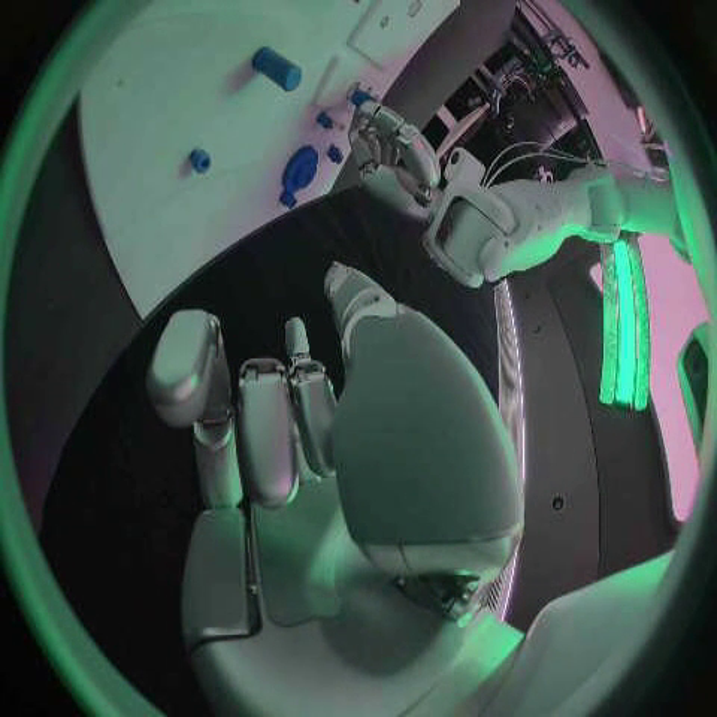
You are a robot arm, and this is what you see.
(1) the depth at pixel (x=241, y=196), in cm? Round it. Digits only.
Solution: 19
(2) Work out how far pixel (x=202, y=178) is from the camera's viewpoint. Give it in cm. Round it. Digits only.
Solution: 13
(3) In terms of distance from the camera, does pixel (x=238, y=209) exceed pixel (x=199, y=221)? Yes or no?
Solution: Yes.
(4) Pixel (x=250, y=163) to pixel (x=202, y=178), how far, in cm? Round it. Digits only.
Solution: 6
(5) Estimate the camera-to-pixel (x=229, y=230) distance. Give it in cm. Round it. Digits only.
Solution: 22
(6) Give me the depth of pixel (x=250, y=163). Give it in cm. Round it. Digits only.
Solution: 17
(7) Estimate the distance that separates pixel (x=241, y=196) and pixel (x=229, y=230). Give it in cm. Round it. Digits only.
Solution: 4
